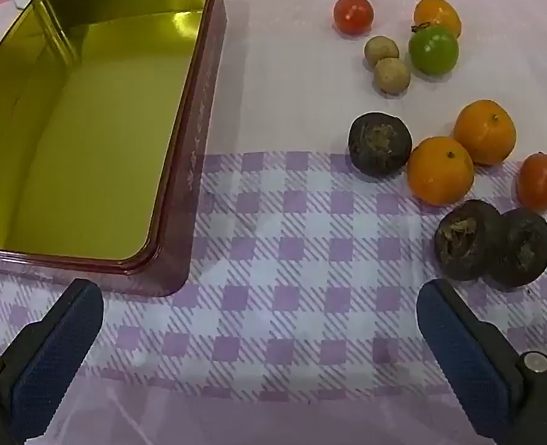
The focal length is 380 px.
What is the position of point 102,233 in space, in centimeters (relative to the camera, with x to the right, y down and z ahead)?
(-9.8, 0.8, 20.3)

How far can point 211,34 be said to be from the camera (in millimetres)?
218

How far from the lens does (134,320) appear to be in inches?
7.19

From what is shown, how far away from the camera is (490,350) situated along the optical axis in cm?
7.5

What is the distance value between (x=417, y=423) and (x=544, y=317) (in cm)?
9.4

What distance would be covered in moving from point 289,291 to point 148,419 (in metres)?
0.096

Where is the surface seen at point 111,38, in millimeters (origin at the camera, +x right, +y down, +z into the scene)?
(-138, -154, 273)

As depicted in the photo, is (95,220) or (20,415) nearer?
(20,415)

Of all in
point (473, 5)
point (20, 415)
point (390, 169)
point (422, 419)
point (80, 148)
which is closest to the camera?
point (20, 415)

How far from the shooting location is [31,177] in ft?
0.722

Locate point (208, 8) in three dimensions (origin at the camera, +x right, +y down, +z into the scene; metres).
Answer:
(-0.041, -0.136, 0.211)

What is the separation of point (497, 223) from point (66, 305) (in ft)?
0.597

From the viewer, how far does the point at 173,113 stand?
235mm

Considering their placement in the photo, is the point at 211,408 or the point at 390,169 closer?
the point at 211,408

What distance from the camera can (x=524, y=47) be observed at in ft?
0.833

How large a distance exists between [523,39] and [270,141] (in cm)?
25.8

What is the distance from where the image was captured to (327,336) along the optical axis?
0.579ft

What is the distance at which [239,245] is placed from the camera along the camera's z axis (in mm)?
197

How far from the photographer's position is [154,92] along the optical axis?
0.801 feet

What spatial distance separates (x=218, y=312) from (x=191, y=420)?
0.057 metres

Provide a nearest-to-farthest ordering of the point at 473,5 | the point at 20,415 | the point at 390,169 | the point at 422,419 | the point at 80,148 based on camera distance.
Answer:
the point at 20,415 < the point at 422,419 < the point at 390,169 < the point at 80,148 < the point at 473,5

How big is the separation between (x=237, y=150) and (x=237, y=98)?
0.042 meters
